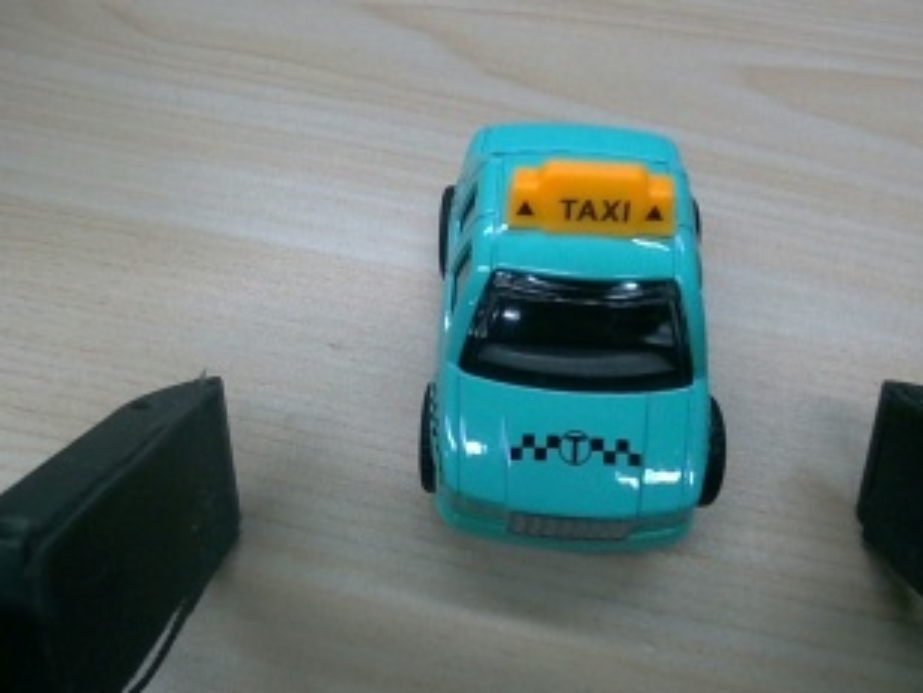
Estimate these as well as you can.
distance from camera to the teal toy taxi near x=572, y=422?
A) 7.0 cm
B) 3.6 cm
A)
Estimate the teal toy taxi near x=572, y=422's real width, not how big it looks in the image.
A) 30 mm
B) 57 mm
A)
